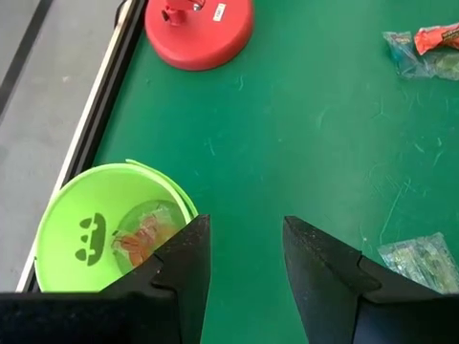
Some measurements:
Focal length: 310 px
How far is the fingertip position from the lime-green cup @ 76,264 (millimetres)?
approximately 269 millimetres
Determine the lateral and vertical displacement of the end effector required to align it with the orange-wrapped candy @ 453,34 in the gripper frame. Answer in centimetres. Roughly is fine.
right by 26 centimetres / up by 9 centimetres
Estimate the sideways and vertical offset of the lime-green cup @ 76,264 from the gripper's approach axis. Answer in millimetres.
left by 158 millimetres / down by 138 millimetres
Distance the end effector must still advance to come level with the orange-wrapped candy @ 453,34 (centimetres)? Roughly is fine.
approximately 30 centimetres
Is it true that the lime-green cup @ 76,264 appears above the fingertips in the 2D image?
no
